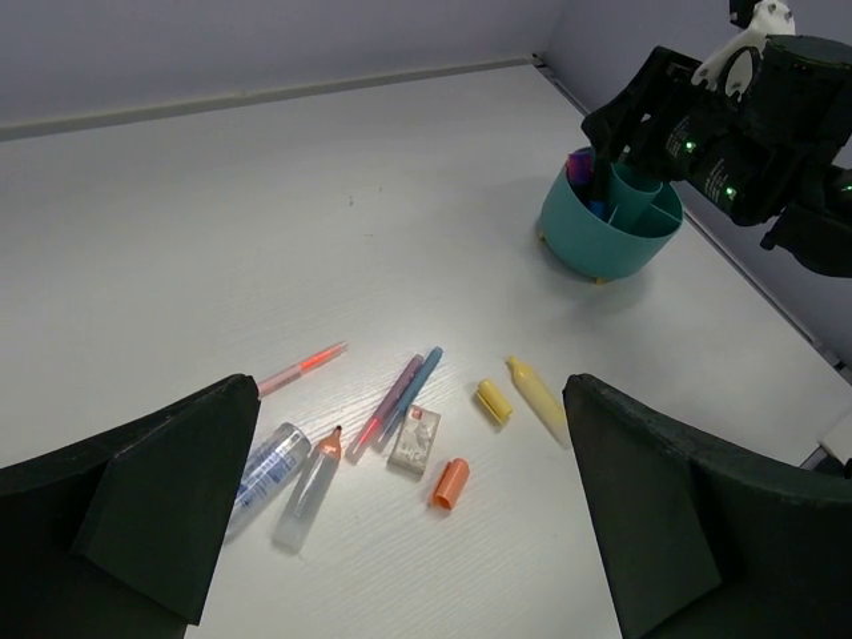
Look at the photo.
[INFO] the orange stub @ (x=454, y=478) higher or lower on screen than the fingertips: lower
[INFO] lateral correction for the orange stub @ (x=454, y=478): right
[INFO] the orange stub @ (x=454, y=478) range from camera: 431mm
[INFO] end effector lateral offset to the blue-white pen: 7mm to the right
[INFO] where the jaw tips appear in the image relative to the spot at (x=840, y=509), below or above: above
